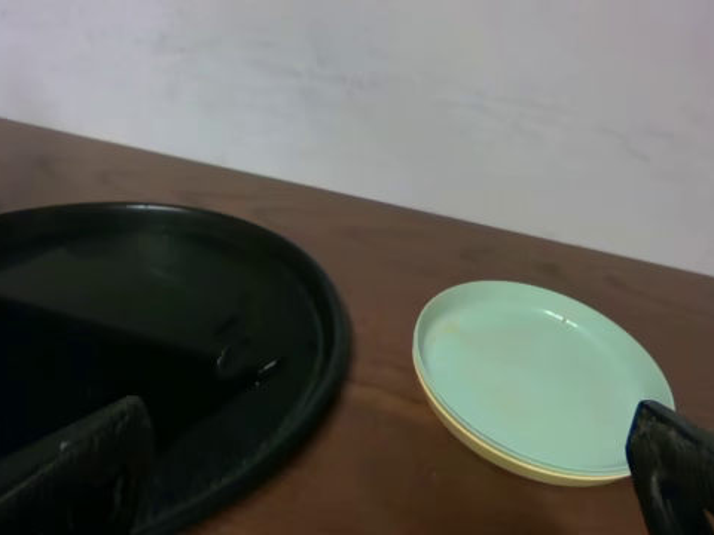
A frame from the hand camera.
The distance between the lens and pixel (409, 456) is 29.3 cm.
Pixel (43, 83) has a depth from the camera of 67.4 cm.
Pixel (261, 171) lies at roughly 65.5 cm from the camera.
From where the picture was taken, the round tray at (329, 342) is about 35.7 cm away.
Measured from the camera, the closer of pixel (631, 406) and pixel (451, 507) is pixel (451, 507).
